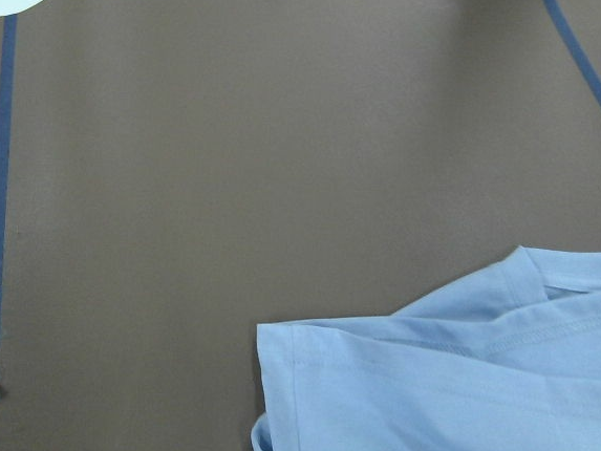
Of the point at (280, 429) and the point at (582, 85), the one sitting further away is the point at (582, 85).
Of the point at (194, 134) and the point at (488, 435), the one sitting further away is the point at (194, 134).
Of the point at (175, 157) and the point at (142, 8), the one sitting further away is the point at (142, 8).
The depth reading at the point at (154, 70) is 13.5 inches.
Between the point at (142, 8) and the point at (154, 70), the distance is 2.5 inches.
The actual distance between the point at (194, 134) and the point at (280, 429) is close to 7.4 inches.
